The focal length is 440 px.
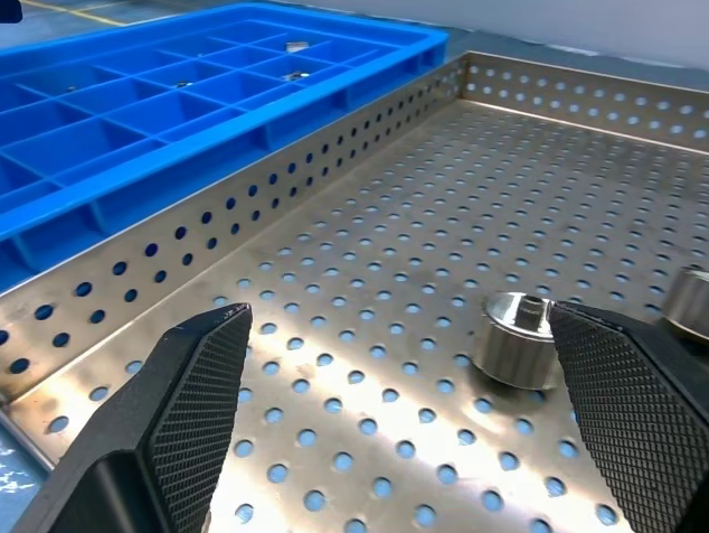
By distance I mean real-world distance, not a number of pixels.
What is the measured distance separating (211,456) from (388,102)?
0.288 metres

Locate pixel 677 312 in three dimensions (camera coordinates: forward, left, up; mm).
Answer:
(187, -137, -20)

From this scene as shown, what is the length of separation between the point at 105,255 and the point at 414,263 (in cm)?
14.5

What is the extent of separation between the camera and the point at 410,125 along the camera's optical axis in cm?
36.0

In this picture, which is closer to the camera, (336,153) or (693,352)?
(693,352)

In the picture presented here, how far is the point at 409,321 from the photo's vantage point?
20.1 centimetres

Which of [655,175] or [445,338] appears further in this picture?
[655,175]

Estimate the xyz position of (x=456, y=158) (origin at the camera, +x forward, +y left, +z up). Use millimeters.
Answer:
(329, -76, 81)

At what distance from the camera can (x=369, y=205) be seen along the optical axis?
0.275 meters

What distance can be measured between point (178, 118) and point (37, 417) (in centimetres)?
22.3

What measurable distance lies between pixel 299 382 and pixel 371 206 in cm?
13.5

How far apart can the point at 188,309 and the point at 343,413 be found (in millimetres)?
90

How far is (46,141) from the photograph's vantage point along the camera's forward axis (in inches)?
9.65

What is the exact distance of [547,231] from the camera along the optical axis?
0.256m

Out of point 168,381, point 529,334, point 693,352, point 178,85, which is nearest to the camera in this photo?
point 168,381

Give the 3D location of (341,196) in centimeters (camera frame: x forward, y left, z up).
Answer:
(28.3, 0.8, 4.5)

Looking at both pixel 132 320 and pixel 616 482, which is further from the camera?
pixel 132 320

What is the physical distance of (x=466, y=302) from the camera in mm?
211

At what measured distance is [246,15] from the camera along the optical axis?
460 millimetres

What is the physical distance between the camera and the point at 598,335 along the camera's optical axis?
8.3 centimetres

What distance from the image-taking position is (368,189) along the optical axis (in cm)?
29.1

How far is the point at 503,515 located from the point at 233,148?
0.198 m

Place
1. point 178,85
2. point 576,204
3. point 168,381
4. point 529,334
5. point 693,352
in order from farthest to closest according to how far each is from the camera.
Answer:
point 178,85 → point 576,204 → point 693,352 → point 529,334 → point 168,381
